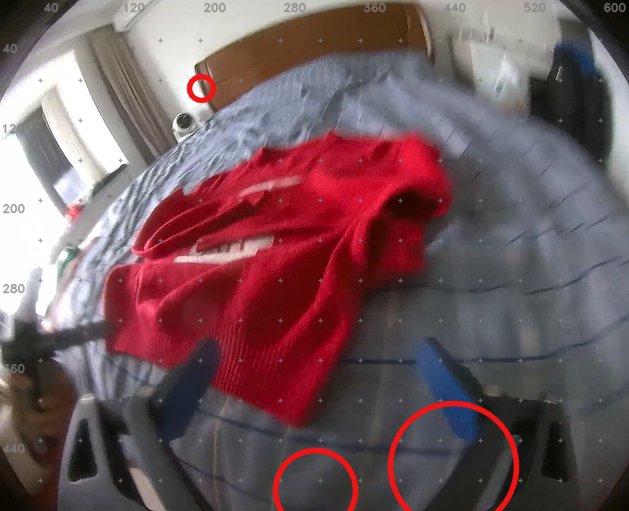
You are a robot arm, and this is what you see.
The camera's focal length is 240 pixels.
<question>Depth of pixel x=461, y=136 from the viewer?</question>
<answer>Roughly 0.246 m from the viewpoint.</answer>
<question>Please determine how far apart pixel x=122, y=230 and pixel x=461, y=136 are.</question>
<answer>0.704 m or so.</answer>
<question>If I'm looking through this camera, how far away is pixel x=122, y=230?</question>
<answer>I'd say 0.443 m.</answer>
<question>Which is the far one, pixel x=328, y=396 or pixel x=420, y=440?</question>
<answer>Pixel x=328, y=396 is the farther one.</answer>
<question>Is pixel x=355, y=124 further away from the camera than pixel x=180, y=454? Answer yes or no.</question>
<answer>yes</answer>
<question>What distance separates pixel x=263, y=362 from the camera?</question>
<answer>I'd estimate 0.140 m.</answer>
